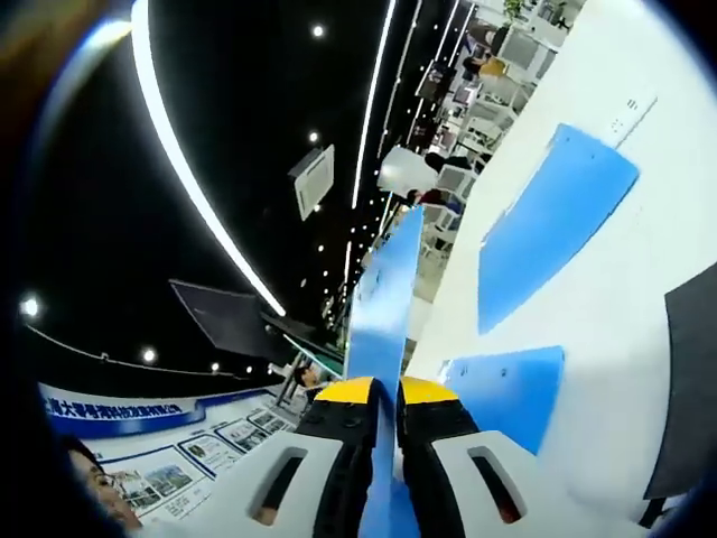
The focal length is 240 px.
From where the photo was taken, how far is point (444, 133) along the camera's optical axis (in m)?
3.084

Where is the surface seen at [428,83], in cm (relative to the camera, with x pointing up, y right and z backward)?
(249.1, 60.4, -235.2)

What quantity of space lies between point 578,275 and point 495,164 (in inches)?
26.37

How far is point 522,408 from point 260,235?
11.931ft

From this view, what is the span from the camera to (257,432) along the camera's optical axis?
238.2cm

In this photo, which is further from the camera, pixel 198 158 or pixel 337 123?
pixel 337 123

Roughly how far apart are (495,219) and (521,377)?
401 millimetres

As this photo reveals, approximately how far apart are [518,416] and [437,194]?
138.38 inches

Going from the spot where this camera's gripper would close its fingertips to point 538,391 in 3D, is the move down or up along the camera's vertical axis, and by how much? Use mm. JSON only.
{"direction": "down", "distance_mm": 53}

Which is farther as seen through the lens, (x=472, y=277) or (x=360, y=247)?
(x=360, y=247)

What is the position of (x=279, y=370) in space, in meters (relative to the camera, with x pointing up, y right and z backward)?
(-2.111, -2.213, -4.419)

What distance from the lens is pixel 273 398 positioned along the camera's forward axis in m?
4.399

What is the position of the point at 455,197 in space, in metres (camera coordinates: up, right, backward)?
(1.084, 1.062, -3.229)

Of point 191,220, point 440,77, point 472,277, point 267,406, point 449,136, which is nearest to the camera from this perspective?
point 472,277

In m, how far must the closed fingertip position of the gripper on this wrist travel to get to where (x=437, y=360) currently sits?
0.370

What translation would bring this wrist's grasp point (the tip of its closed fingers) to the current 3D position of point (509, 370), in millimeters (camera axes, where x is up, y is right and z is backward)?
(-55, 130, -94)

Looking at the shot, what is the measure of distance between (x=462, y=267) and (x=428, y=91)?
301.0 cm

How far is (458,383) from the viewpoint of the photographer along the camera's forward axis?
1.042ft

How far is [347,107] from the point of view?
3417mm

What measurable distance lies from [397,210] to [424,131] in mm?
2784

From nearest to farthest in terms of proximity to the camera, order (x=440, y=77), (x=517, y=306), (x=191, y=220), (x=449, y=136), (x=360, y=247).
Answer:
(x=517, y=306)
(x=191, y=220)
(x=440, y=77)
(x=449, y=136)
(x=360, y=247)

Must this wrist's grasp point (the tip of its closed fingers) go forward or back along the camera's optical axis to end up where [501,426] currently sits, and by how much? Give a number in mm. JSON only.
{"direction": "forward", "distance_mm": 51}

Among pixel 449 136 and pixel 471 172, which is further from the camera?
pixel 449 136

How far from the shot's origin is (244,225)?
2.729 meters

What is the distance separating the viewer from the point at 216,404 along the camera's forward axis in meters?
2.308

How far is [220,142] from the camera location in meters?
1.694

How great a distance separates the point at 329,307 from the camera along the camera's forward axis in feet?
20.406
